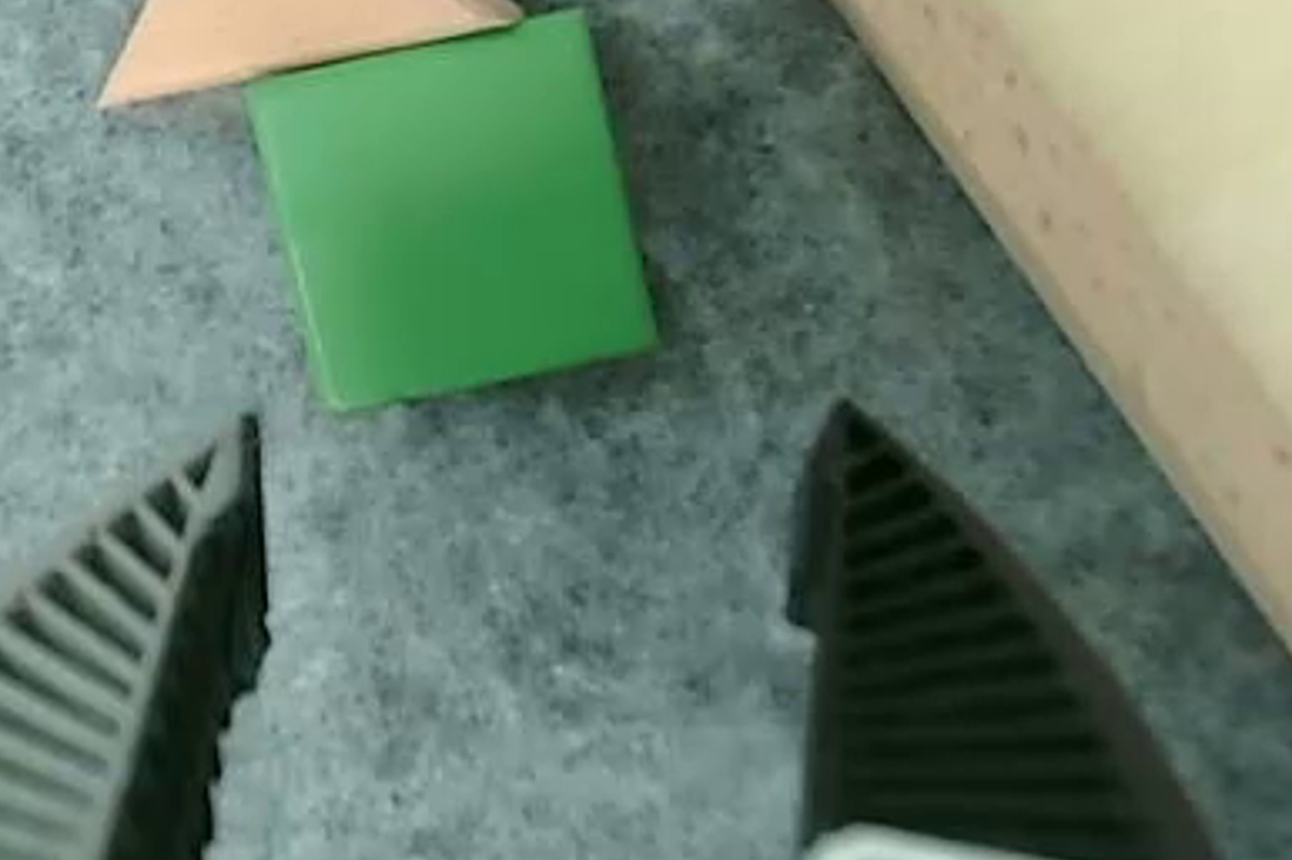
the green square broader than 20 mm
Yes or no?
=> Yes
